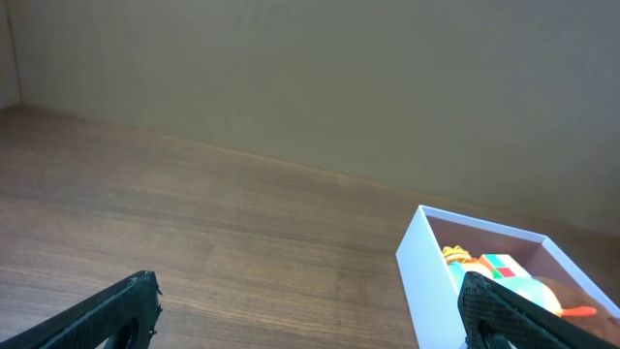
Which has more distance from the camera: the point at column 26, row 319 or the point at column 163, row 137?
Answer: point at column 163, row 137
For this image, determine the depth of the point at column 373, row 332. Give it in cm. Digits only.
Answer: 33.8
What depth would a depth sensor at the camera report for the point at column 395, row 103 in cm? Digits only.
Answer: 59.1
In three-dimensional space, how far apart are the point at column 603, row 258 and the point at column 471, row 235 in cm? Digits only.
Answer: 39.3
